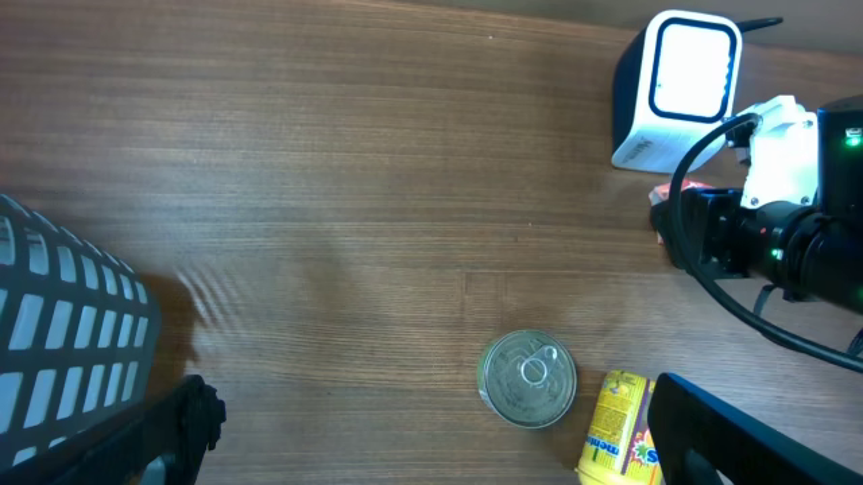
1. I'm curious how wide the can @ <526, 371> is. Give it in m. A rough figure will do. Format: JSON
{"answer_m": 0.08}
